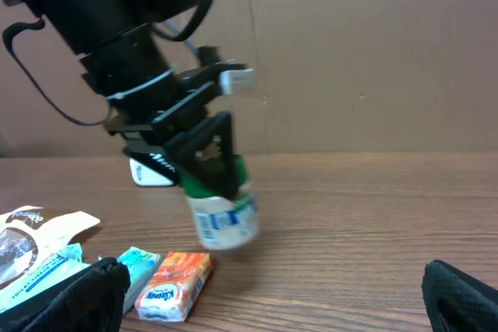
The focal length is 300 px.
How far off are the gripper fingertips from the green-lidded container seen at (224,217)?
A. 7.6 inches
B. 24.1 inches
C. 43.0 inches
D. 13.5 inches
A.
In this wrist-cam shot, is the packet seen at (167,298) on the left or the right side of the fingers?
A. right
B. left
B.
How much distance separates the camera from the packet seen at (167,298)?
A. 18.0 inches
B. 28.4 inches
C. 7.2 inches
D. 11.4 inches
D.
wrist view, how much up or down to line the jaws with the packet seen at (167,298)?
A. up: 6.6 inches
B. down: 6.6 inches
B.
